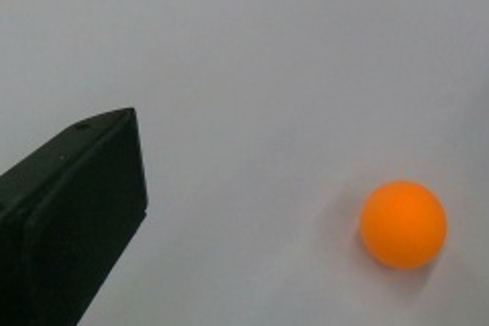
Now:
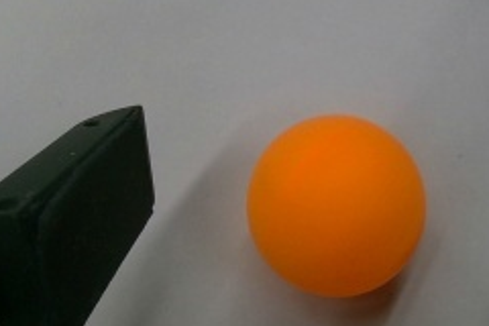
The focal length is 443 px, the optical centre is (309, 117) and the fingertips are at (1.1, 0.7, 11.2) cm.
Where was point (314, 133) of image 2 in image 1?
[395, 188]
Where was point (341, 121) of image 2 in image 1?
[407, 183]
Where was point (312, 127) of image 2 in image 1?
[394, 185]
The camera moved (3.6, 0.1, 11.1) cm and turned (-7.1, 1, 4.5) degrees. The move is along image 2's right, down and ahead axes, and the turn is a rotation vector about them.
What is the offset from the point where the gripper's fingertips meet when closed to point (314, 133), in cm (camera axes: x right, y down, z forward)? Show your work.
In image 1: (395, 188)
Lens distortion: small
Without the rotation = (395, 188) rotated by (7.1, -1, -4.5) degrees = (389, 126)
Shift in x = 389 - 314 = 75 px
Pixels from centre = 389 - 309 = 80 px
Depth = (focal length · move right - pixels from centre · move ahead) / shift = (443 · 3.6 - 80 · 11.1) / 75 = (1594.8 - 888) / 75 = 706.8 / 75 = 9.4 cm
Right of the camera = (x - centre x) · depth / focal length = (314 - 309) · 9.4 / 443 = 0.1 cm
Down from the camera = (y - centre y) · depth / focal length = (133 - 117) · 9.4 / 443 = 0.3 cm
From the fingertips = (right, down, depth) - fingertips = (0.1, 0.3, 9.4) - (1.1, 0.7, 11.2) = (-1.0, -0.4, -1.8) cm
If I closed now, would that point be between the fingertips? yes
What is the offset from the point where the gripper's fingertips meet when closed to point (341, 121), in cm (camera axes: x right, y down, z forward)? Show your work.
In image 1: (407, 183)
Lens distortion: small
Without the rotation = (407, 183) rotated by (7.1, -1, -4.5) degrees = (401, 120)
Shift in x = 401 - 341 = 60 px
Pixels from centre = 401 - 309 = 92 px
Depth = (focal length · move right - pixels from centre · move ahead) / shift = (443 · 3.6 - 92 · 11.1) / 60 = (1594.8 - 1021.2) / 60 = 573.6 / 60 = 9.6 cm
Right of the camera = (x - centre x) · depth / focal length = (341 - 309) · 9.6 / 443 = 0.7 cm
Down from the camera = (y - centre y) · depth / focal length = (121 - 117) · 9.6 / 443 = 0.1 cm
From the fingertips = (right, down, depth) - fingertips = (0.7, 0.1, 9.6) - (1.1, 0.7, 11.2) = (-0.4, -0.6, -1.6) cm
If I closed now, would that point be between the fingertips? maybe
